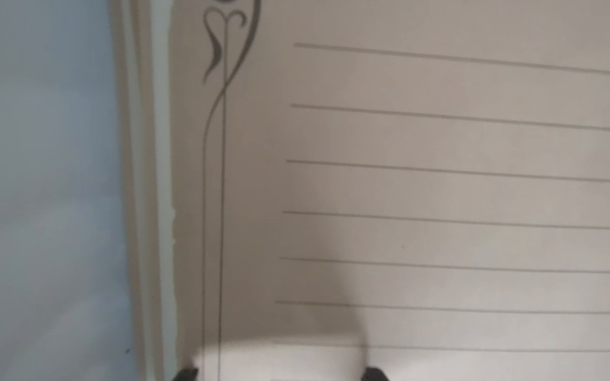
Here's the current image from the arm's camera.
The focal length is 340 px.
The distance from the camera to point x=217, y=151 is 8 centimeters.
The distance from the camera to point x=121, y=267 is 8 centimeters.
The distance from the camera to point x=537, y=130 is 9 centimeters.
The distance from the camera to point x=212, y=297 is 9 centimeters.
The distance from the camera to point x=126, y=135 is 7 centimeters.
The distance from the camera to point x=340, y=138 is 8 centimeters.
